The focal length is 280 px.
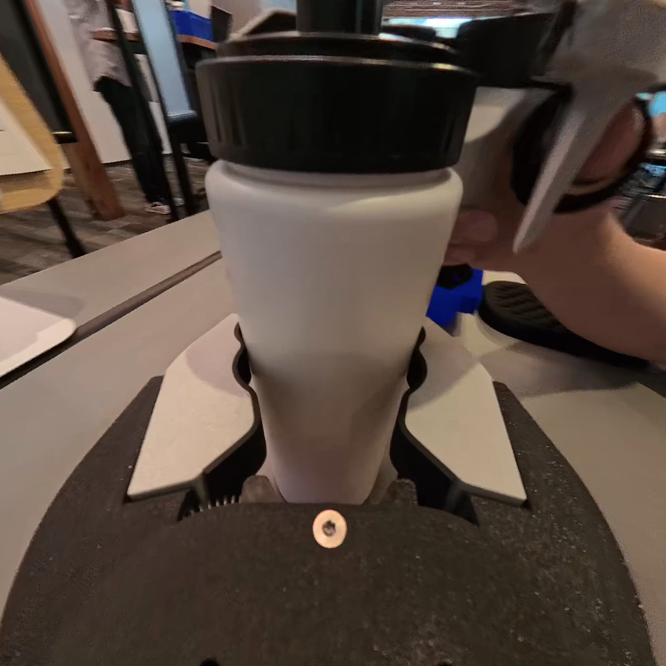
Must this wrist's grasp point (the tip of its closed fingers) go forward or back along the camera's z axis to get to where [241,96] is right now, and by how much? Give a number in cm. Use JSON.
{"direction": "back", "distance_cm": 9.4}

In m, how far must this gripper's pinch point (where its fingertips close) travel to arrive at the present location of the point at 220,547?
0.108

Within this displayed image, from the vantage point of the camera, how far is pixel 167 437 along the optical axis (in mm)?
69

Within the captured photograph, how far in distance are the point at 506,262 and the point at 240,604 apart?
0.756ft

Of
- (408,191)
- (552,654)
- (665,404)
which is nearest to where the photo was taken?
(552,654)

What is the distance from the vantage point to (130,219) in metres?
2.519

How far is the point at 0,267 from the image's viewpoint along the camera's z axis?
1754 mm

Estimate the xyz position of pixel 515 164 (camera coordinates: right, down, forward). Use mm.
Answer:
(74, -69, 114)

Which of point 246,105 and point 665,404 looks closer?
point 246,105

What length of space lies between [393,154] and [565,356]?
37.1cm

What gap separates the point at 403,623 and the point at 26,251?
2913 mm

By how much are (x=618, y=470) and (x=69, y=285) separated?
59.3 centimetres

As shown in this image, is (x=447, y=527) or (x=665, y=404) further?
(x=665, y=404)

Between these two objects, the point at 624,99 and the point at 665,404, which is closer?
the point at 624,99

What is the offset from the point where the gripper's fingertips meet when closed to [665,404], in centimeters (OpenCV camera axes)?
(32.2, 7.7, 12.6)

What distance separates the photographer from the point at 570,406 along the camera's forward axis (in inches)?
10.23

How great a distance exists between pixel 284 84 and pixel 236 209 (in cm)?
2.5

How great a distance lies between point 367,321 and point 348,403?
34mm

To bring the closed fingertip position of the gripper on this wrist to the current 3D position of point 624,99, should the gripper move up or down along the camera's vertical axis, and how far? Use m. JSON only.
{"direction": "up", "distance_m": 0.042}

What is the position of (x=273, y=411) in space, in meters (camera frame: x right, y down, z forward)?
(-0.023, 0.030, 0.107)

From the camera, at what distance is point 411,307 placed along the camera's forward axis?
79 millimetres

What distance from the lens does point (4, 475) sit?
0.586 ft

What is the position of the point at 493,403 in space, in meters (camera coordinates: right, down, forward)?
(0.046, 0.020, 0.081)

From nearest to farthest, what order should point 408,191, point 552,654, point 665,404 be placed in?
point 552,654
point 408,191
point 665,404

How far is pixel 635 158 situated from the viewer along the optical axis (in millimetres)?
114

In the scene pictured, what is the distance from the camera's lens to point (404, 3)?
478.0cm

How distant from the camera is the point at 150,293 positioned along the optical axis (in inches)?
13.94
